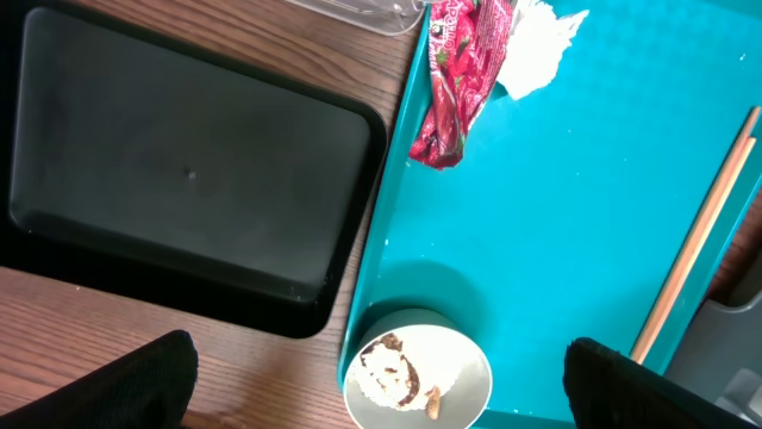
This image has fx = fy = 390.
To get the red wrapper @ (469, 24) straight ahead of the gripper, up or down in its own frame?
up

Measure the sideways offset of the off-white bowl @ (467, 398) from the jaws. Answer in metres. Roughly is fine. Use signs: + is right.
+0.08

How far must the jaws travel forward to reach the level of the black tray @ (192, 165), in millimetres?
212

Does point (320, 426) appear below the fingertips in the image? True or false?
True.

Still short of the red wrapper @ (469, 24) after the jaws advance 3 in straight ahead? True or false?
True.

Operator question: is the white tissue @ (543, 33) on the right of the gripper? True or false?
True.

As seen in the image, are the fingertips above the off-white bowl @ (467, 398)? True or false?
True.

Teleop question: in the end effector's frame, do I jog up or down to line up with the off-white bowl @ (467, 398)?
down

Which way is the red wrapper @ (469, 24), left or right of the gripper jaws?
right

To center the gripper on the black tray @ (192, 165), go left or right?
left

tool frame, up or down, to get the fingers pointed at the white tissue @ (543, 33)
up

